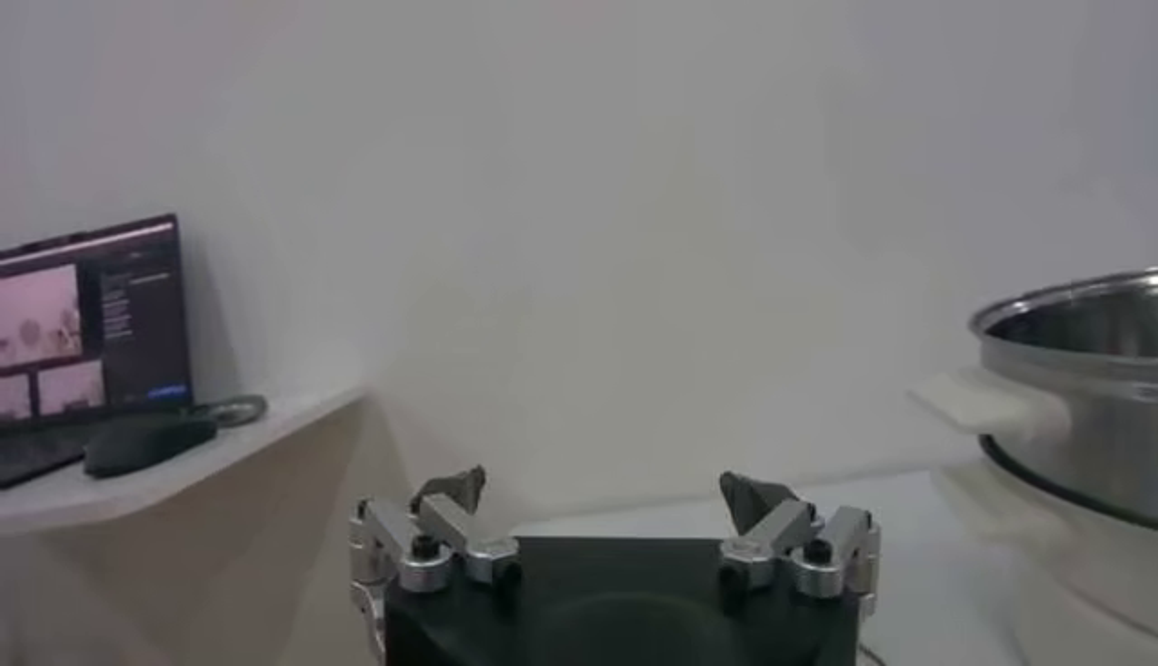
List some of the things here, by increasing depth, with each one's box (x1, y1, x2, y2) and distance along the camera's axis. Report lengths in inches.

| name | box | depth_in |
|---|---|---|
| white electric steamer pot | [914, 270, 1158, 666] | 10.8 |
| black computer mouse | [83, 414, 217, 478] | 19.3 |
| black laptop | [0, 215, 194, 489] | 30.0 |

